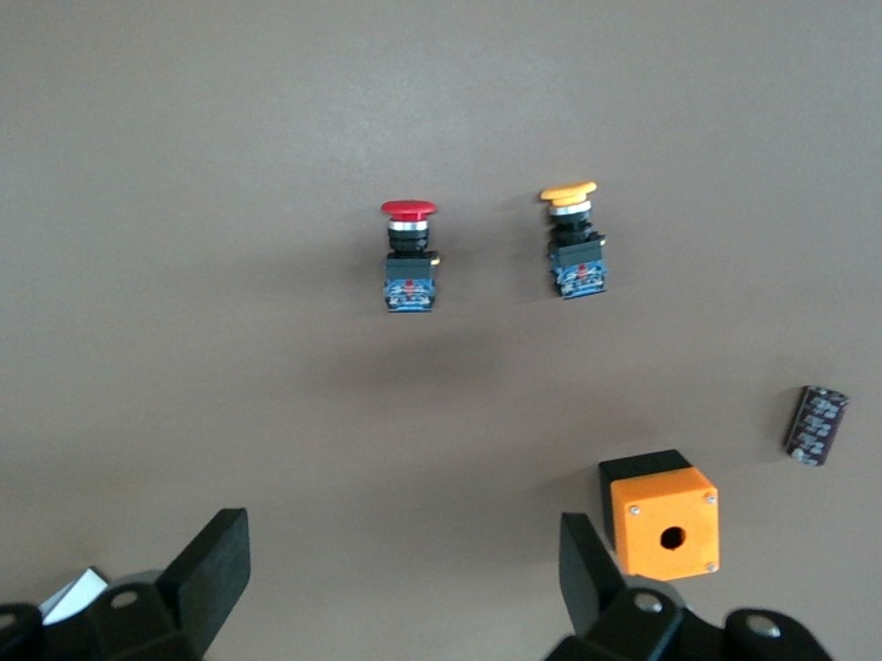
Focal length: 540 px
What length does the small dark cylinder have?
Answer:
Somewhere around 6.6 cm.
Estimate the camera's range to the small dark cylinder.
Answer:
I'd say 43.7 cm.
